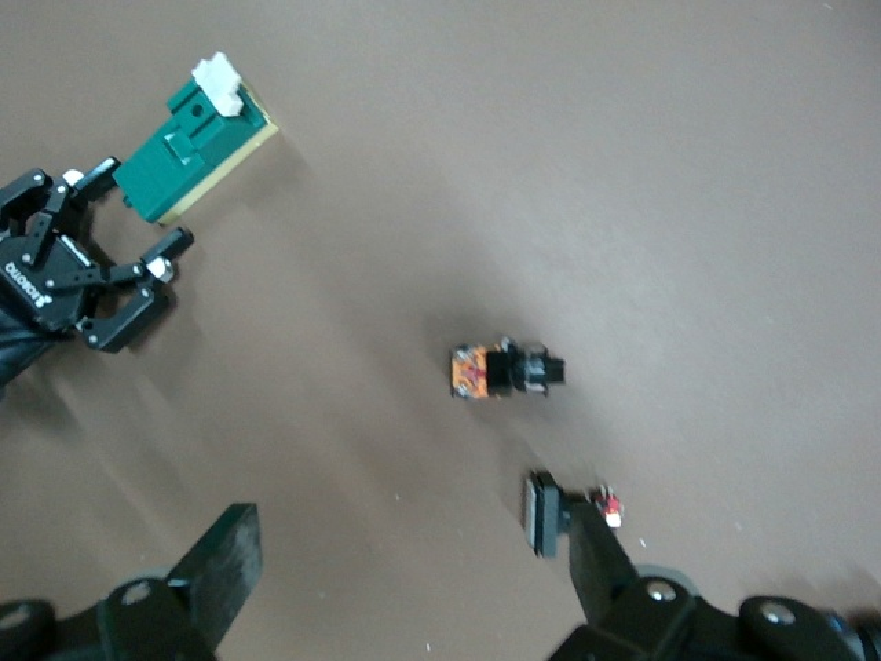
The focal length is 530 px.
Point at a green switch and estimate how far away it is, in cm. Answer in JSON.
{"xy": [218, 123], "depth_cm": 36.1}
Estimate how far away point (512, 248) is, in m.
0.38
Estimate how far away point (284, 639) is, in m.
0.43
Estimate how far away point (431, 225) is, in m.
0.39
